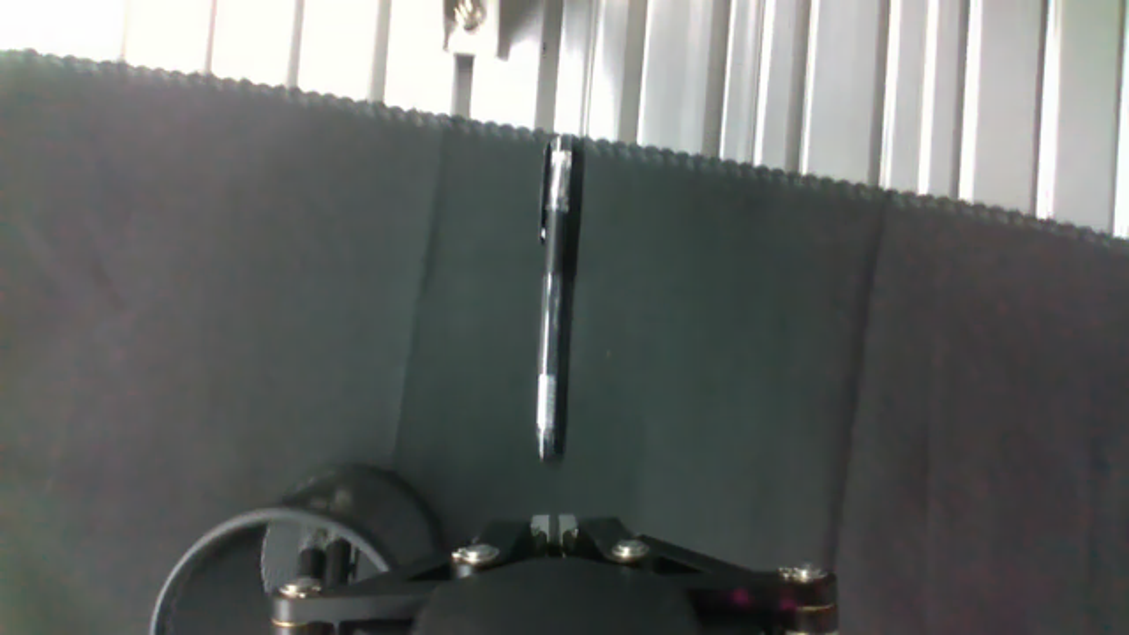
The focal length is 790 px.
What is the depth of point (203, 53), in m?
0.370
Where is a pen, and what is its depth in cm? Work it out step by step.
Pixel: (558, 156)
Edge pixels: (545, 459), (558, 137)
Size in the image = √((558 − 545)² + (459 − 137)²) = 322 px
Physical size ≈ 14.9 cm
Depth = focal length × physical size ÷ size in the image = 790 × 14.9 ÷ 322 = 36.6 cm
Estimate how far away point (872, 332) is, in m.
0.375
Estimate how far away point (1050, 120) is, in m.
0.384
